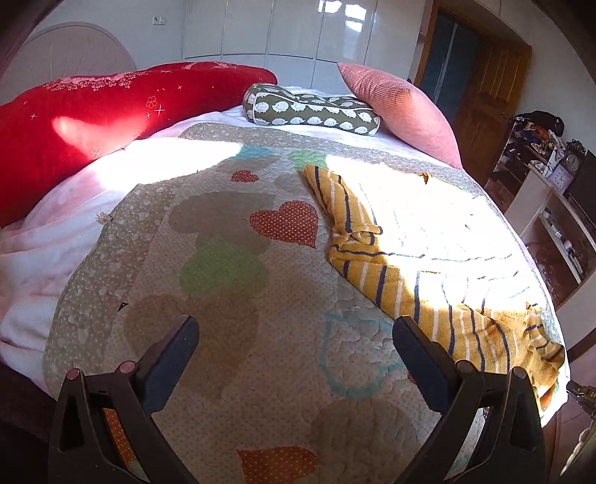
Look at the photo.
- closer: the quilted bed cover at (224,298) or the spot at pixel (311,87): quilted bed cover at (224,298)
- pixel of the green patterned cushion: (309,110)
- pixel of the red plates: not visible
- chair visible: N
- pink pillow in view: Y
